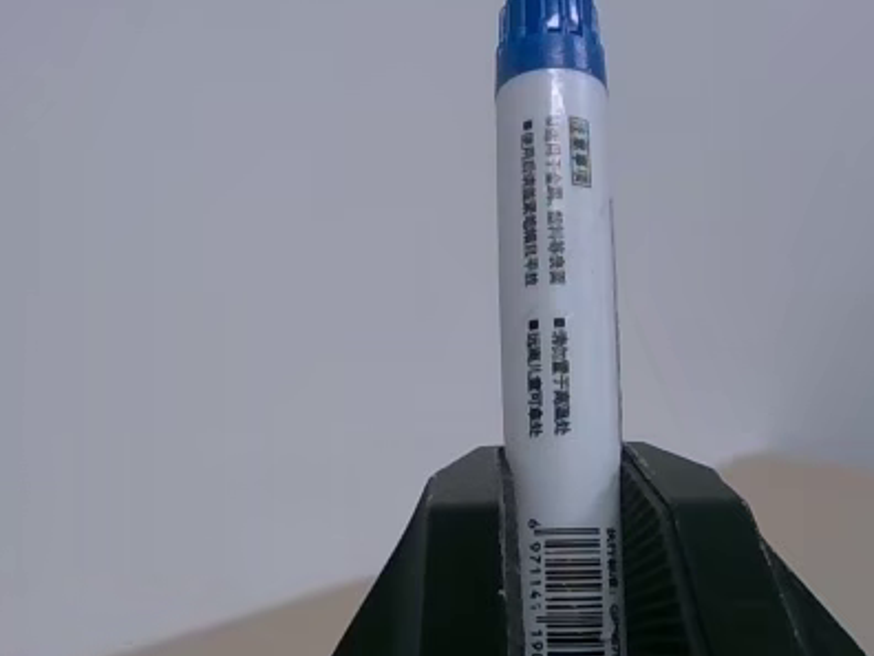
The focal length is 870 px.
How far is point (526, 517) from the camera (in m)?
0.089
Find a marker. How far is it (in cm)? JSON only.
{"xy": [552, 82], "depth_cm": 9.4}
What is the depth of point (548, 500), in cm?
8.9
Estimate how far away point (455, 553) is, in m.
0.072
